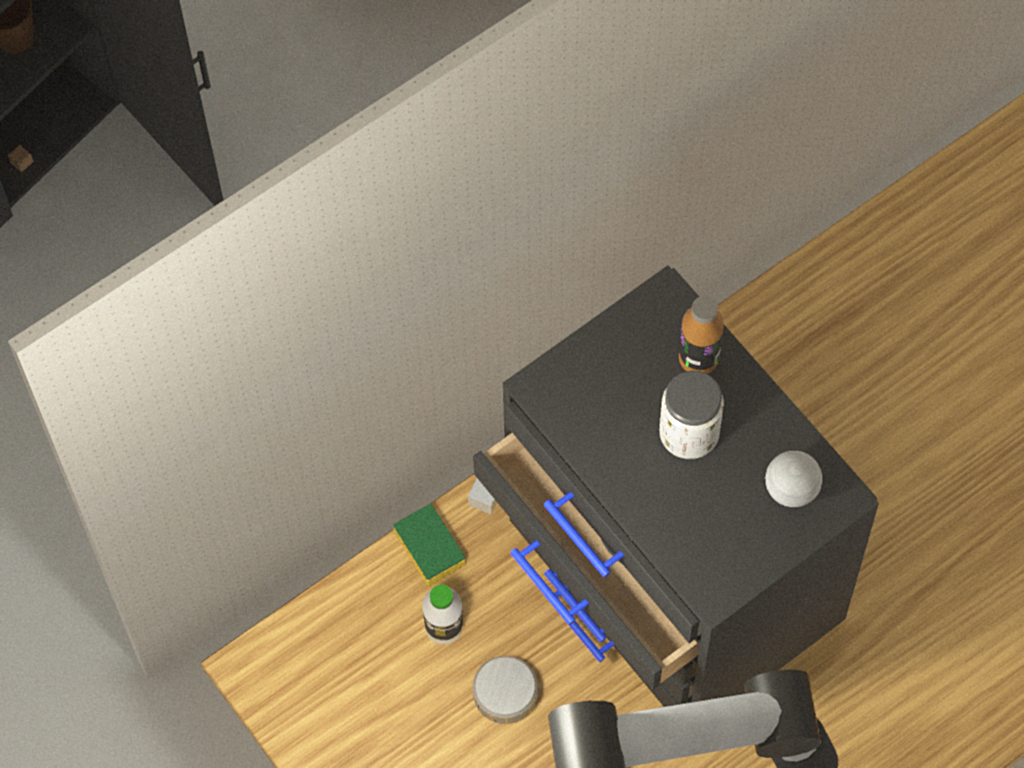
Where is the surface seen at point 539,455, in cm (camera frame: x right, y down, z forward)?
(3.4, 8.7, 359.0)

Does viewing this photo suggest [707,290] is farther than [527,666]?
Yes

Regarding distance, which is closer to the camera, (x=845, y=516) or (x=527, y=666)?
(x=845, y=516)

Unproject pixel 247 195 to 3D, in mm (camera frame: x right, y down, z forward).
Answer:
(-320, -228, 3561)

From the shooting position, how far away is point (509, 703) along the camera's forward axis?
150.50 inches

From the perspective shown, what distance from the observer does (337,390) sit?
4.20 m

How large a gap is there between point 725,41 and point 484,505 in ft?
2.43

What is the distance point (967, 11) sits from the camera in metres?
4.63

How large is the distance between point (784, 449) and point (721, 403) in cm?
12.7

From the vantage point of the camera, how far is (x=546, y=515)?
12.077ft

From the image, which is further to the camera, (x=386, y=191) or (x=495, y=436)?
(x=495, y=436)

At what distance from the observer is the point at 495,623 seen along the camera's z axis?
3.90 metres

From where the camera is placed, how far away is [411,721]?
3.85 meters

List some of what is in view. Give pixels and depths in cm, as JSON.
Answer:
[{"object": "block", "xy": [481, 498], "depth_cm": 393.8}, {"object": "ball", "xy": [793, 478], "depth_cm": 345.4}]

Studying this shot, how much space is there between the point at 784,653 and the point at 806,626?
6.0cm

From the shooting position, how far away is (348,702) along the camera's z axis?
152.05 inches

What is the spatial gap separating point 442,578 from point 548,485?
29.9 centimetres

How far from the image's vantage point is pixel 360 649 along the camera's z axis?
389.1 cm
